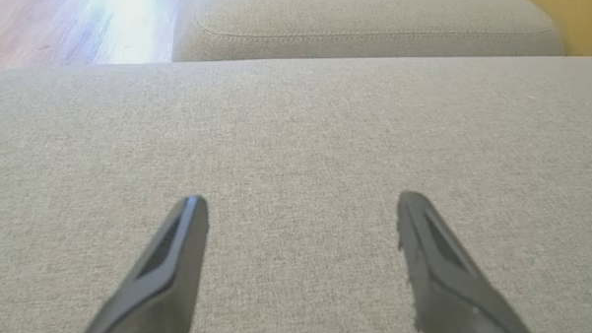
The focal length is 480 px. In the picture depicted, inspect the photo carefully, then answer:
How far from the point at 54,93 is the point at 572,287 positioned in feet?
1.28

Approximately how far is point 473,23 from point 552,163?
417 millimetres

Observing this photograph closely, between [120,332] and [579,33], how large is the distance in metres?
0.82

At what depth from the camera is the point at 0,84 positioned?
1.365ft

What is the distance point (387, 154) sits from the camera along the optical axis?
31.5 cm

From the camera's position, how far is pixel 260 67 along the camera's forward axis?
1.478ft

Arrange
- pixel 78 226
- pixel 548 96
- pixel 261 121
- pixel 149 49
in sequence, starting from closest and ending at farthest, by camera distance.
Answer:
pixel 78 226, pixel 261 121, pixel 548 96, pixel 149 49

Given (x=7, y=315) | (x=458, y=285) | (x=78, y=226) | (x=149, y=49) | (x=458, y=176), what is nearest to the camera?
(x=458, y=285)

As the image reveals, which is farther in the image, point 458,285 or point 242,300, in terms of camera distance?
point 242,300

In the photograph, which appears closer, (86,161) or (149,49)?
(86,161)

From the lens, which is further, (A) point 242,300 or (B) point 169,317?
(A) point 242,300

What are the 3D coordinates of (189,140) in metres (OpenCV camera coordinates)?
(-0.072, -0.018, 0.327)

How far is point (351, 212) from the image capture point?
0.27 metres

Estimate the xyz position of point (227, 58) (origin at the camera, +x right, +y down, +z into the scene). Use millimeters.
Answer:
(-89, -140, 621)

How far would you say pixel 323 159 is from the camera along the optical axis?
310mm

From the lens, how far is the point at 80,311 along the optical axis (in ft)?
0.71

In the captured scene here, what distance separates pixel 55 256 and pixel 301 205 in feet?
0.43

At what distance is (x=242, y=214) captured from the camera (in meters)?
0.27

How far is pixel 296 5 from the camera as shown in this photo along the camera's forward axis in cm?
65.4

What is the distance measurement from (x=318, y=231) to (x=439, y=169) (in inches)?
3.75

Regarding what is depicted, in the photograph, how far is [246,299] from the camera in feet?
0.73

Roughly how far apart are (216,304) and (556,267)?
171 millimetres

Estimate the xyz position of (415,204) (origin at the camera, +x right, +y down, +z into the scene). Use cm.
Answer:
(2.5, 0.8, 10.1)
